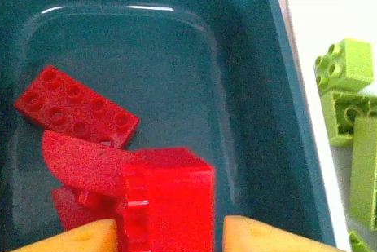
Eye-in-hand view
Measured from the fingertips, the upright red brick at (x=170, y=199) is 1.4 cm away.
